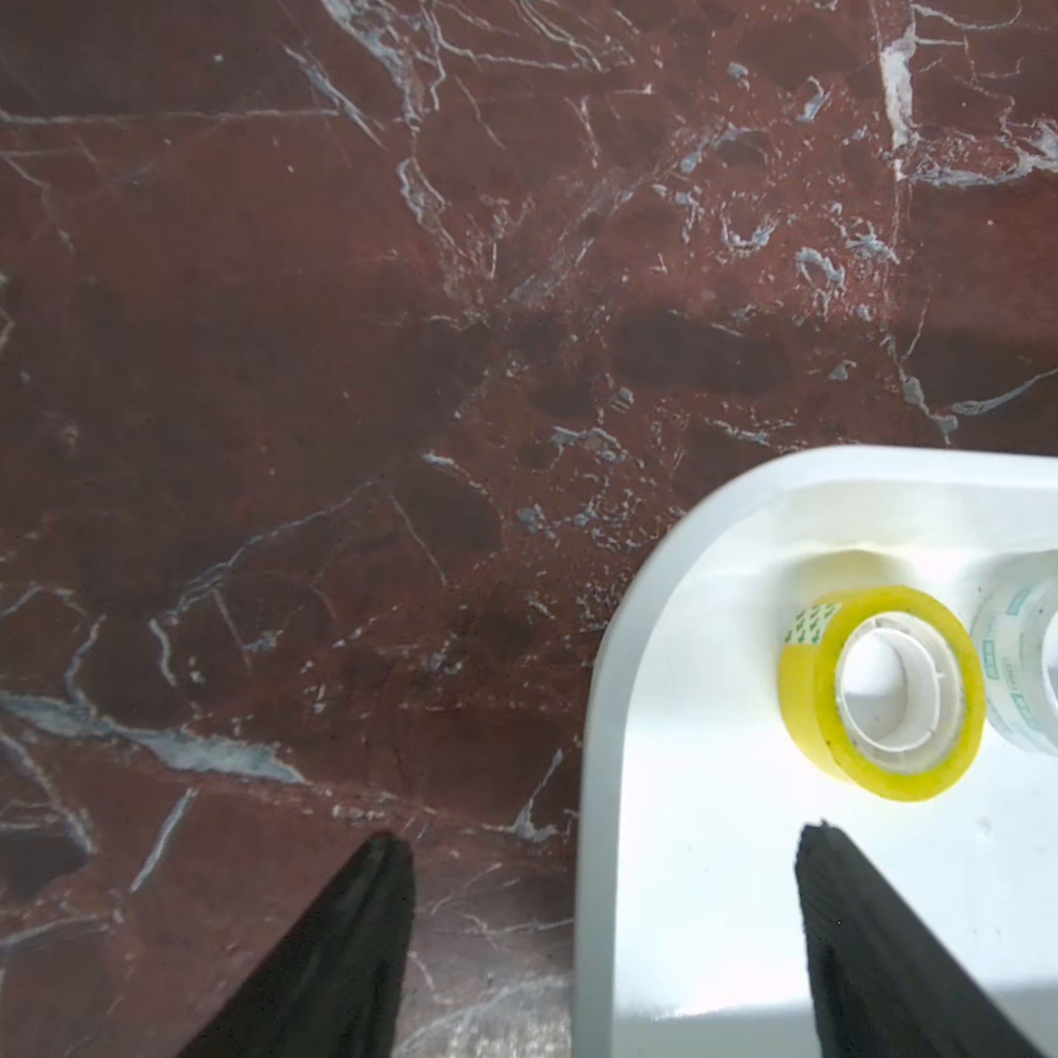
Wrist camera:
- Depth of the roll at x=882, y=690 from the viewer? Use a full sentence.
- The distance from the camera to the roll at x=882, y=690 is 17.3 cm.
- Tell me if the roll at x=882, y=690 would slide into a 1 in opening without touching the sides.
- No
